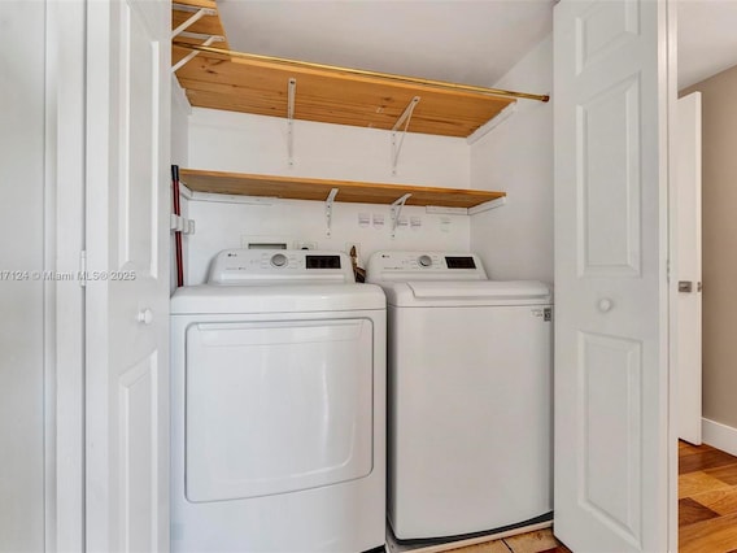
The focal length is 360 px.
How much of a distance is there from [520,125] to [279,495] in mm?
1913

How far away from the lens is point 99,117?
0.66m

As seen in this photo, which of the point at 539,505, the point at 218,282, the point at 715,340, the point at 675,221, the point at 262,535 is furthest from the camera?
the point at 715,340

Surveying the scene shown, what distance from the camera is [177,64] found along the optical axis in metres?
1.45

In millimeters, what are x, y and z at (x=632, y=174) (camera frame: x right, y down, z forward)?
(789, -304, 1049)

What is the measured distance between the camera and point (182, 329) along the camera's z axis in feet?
3.72

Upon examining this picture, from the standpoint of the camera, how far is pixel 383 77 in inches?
63.1

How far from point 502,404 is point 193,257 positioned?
1.65 meters

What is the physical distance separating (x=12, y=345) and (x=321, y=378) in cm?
79

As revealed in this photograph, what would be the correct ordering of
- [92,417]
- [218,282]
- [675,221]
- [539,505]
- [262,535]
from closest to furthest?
1. [92,417]
2. [675,221]
3. [262,535]
4. [539,505]
5. [218,282]

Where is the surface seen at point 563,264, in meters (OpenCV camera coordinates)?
(0.72, -0.05, 1.31)

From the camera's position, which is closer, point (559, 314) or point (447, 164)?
point (559, 314)

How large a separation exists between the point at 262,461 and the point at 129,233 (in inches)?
32.3

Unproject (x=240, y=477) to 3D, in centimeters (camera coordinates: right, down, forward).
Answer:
(-41, 64, 118)

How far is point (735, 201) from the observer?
1.91 m

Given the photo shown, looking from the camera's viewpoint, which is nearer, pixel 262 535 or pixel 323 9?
pixel 262 535

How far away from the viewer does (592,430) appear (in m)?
1.19

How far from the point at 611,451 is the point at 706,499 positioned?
0.94 meters

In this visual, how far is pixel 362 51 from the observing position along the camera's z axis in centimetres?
177

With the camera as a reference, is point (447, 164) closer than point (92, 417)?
No

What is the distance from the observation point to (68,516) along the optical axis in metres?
0.66

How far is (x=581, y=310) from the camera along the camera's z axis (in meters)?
1.23

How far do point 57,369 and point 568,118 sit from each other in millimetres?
1598
